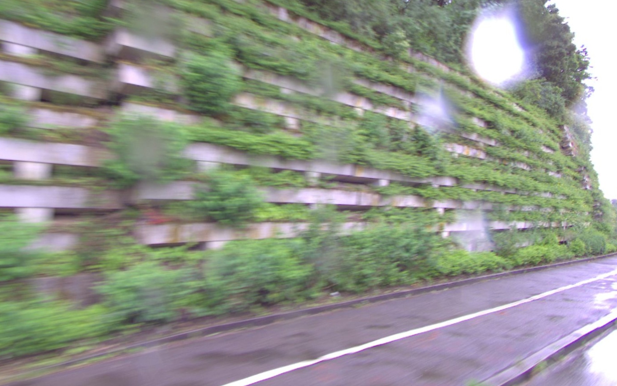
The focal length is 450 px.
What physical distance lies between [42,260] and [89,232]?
2.03 ft

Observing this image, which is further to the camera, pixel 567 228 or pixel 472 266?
pixel 567 228

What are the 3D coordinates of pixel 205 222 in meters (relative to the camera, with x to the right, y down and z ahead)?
(-1.50, 0.41, 6.35)

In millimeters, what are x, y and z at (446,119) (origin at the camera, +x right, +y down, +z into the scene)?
(3961, -2031, 13708)

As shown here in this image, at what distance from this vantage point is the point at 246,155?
7.34 meters

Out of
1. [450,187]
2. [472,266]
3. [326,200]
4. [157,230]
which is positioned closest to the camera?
[157,230]

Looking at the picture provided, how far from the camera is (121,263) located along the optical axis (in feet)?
17.3

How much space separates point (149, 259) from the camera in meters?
5.07

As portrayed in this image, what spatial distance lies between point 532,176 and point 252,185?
13807 millimetres

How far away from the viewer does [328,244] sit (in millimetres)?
8096

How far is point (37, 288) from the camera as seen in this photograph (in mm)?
4465

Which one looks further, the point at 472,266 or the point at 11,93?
the point at 472,266

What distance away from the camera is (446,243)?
11314 millimetres

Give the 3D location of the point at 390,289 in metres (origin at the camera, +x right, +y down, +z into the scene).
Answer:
(1.44, 1.65, 8.09)

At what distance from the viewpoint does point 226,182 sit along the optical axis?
21.0 feet

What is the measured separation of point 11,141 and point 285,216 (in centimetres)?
415

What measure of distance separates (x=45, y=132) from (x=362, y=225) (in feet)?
19.3

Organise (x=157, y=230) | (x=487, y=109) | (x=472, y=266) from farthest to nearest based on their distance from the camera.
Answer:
(x=487, y=109), (x=472, y=266), (x=157, y=230)

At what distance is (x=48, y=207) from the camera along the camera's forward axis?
5.44 metres

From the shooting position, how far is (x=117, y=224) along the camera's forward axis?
5.85m

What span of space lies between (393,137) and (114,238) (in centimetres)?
770

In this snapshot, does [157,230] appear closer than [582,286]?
Yes

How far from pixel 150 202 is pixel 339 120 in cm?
502
